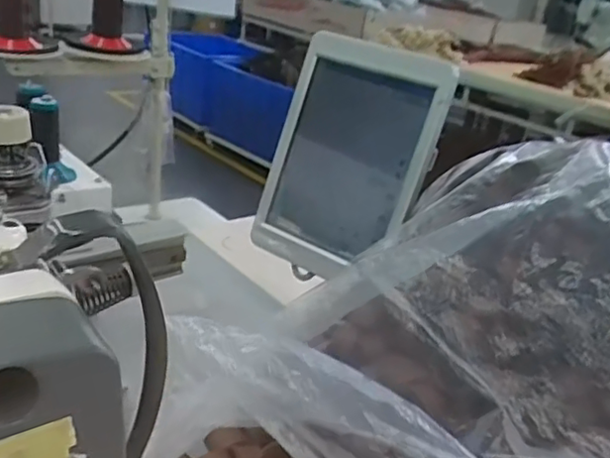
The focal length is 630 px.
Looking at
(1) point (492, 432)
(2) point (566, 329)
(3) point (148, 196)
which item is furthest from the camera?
(3) point (148, 196)

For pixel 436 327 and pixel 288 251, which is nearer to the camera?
pixel 436 327

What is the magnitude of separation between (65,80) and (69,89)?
0.014 m

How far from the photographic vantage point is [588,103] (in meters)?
2.545

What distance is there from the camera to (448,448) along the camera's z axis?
0.856ft

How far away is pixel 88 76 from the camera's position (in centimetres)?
90.3

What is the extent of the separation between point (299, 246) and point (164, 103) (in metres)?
0.519

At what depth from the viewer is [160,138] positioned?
3.375 feet

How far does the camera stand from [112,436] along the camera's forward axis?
0.149m

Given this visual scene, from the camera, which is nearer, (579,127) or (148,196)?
(148,196)

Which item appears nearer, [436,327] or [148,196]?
[436,327]

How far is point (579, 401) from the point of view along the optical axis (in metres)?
0.327

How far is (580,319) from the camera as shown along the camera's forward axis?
1.101 ft

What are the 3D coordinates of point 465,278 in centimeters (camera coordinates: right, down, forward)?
(9.4, 2.9, 37.0)

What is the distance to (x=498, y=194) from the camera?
1.709ft

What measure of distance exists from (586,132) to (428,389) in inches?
97.99

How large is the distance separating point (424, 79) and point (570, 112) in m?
2.409

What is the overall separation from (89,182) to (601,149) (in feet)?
1.847

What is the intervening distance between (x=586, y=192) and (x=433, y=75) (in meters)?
0.168

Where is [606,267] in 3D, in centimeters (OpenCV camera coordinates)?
(16.7, 2.1, 34.9)

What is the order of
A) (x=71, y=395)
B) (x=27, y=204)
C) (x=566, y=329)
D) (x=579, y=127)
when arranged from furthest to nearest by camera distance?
(x=579, y=127) → (x=566, y=329) → (x=27, y=204) → (x=71, y=395)

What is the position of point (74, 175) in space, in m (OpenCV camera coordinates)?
(-0.282, -0.065, 0.774)

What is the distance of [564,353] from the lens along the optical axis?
0.337 m
